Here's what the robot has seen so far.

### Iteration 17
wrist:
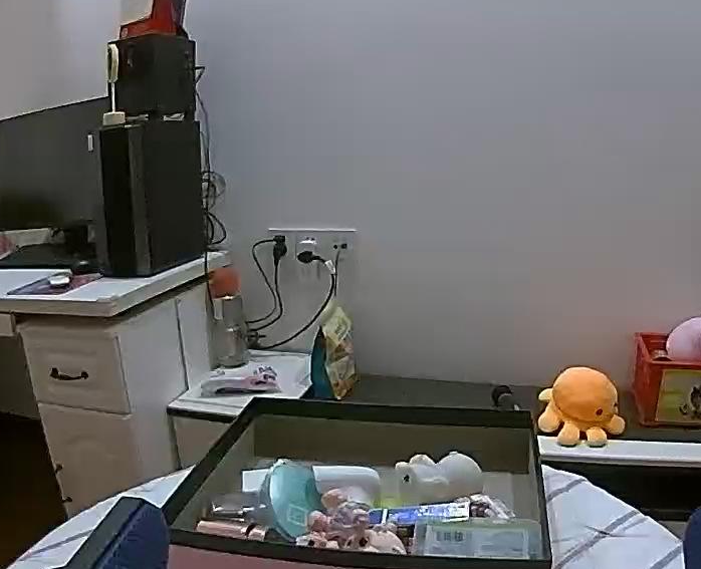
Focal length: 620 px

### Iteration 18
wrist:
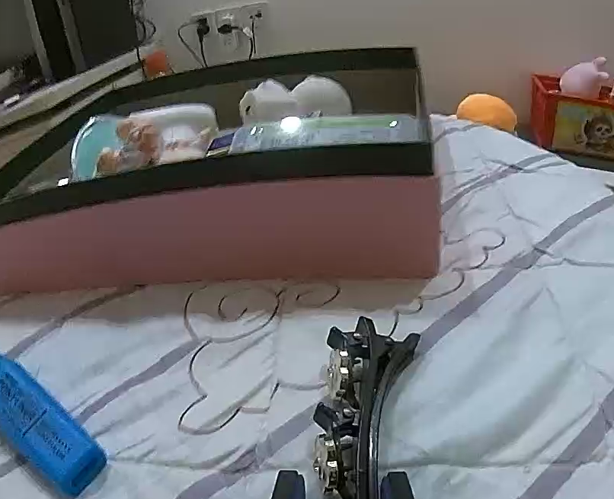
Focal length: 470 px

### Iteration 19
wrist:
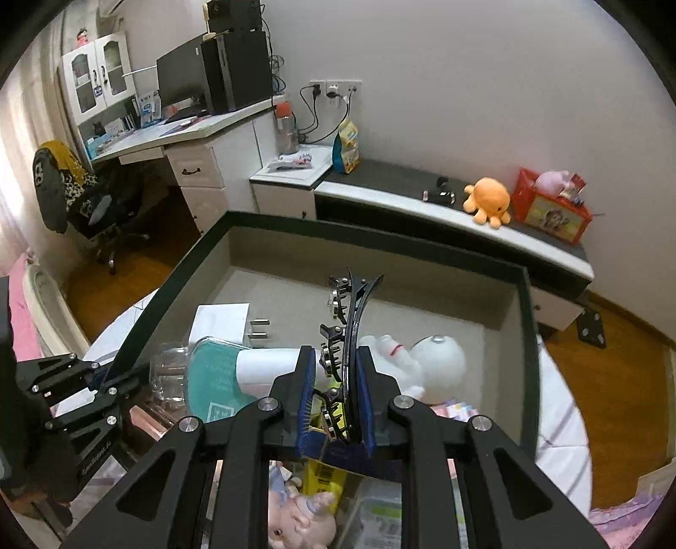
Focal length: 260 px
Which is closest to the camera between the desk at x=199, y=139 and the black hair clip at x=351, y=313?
black hair clip
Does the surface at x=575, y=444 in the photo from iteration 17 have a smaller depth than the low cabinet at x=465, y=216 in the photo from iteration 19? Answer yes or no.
No.
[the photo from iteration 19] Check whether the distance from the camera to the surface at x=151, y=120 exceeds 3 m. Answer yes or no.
No.
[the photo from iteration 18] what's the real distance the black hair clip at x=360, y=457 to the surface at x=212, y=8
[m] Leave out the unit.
1.46
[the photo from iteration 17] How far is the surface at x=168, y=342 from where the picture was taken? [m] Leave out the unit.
1.43
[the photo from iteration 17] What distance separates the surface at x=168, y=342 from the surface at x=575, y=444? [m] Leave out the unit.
0.95
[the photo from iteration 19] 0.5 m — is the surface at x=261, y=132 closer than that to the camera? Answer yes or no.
No.
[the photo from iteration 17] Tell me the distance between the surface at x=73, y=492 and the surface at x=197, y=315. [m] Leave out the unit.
0.56
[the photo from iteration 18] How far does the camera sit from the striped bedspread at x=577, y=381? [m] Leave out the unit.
0.13
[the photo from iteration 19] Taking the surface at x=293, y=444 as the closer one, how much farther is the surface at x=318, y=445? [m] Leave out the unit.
0.06
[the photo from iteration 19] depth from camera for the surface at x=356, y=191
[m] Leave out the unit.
0.92
